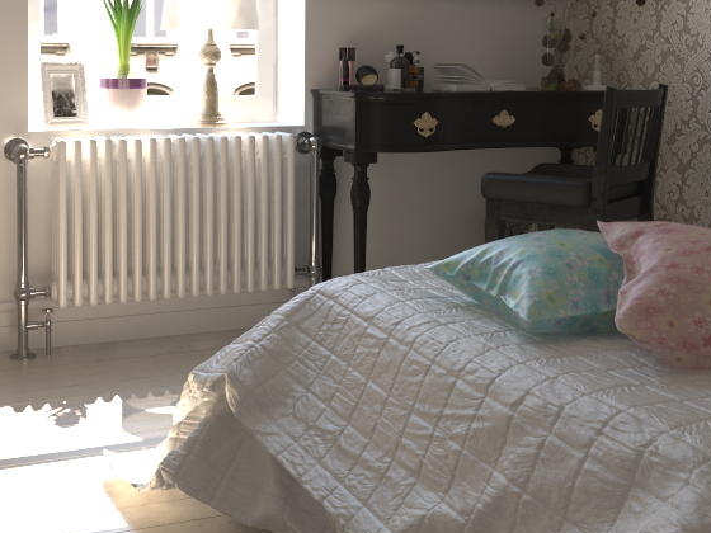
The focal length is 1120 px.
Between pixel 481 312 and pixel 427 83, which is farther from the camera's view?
pixel 427 83

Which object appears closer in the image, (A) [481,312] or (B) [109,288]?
(A) [481,312]

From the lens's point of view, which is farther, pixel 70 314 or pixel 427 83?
pixel 427 83

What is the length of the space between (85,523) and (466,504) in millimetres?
1012

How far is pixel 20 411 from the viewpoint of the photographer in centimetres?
299

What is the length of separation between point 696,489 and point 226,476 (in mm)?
1089

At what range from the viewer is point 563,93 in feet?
12.6

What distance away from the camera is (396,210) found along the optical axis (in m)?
4.10

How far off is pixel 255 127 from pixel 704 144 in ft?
4.90

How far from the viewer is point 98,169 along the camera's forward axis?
3.52 meters

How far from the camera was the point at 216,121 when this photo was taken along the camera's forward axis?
12.4ft

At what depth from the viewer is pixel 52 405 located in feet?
10.00

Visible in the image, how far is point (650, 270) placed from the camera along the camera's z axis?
1703 millimetres

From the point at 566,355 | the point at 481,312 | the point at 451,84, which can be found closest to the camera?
the point at 566,355

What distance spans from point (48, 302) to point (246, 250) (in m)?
0.65

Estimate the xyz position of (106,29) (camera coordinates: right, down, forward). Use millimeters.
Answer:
(-861, -811, 3764)

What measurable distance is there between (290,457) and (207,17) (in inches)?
78.9

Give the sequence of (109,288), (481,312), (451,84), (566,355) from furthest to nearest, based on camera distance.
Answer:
(451,84) → (109,288) → (481,312) → (566,355)

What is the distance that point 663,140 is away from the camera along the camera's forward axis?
154 inches

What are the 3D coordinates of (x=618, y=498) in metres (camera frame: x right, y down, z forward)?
(0.31, 0.27, 1.38)

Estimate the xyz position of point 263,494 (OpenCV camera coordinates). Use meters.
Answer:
(-0.17, 0.41, 2.11)

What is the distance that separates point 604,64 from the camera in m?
4.14

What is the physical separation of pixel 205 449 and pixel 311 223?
175cm
